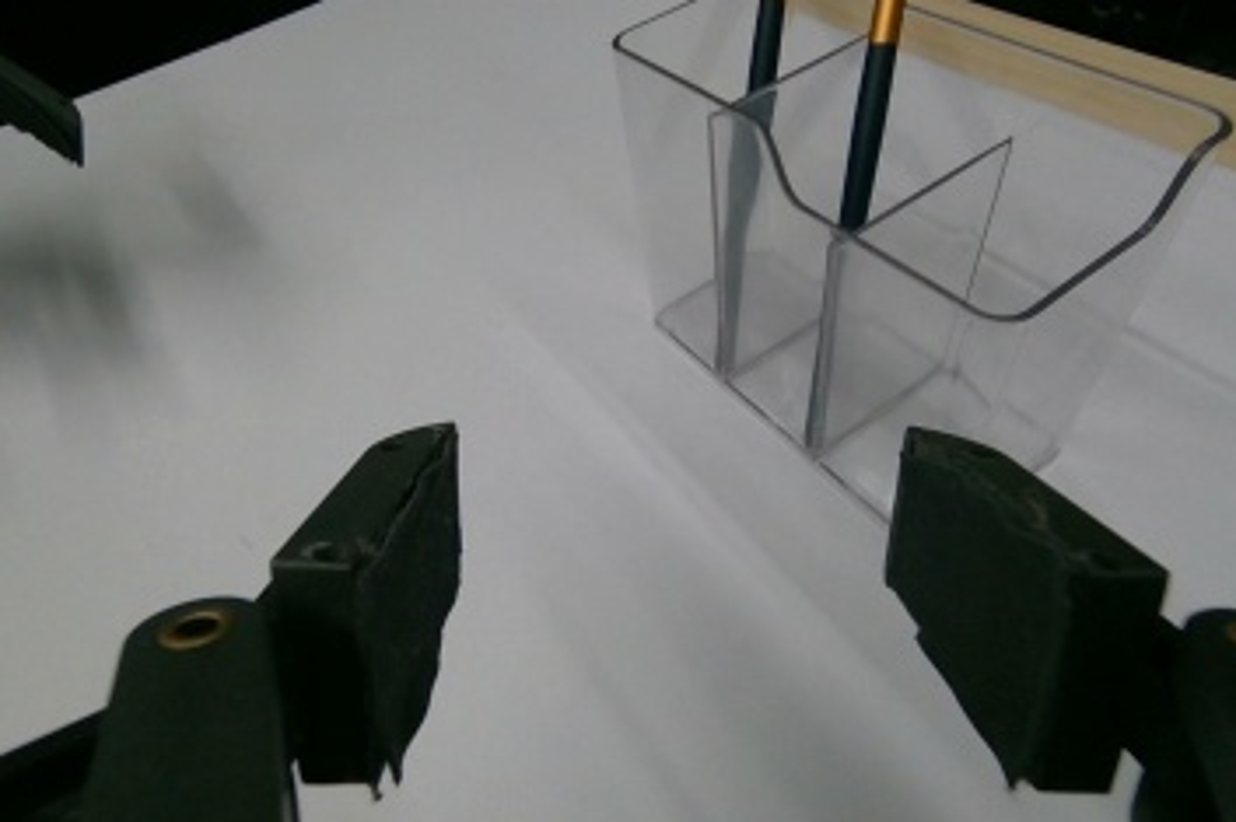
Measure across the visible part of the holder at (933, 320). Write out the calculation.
Actual span: about 13.2 cm
Opposite edges: (633, 172), (1118, 335)
Span in pixels = sqrt((1118 - 633)^2 + (335 - 172)^2) = 512 px
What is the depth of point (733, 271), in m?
0.208
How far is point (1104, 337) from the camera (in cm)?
17.7
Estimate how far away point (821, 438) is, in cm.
21.8
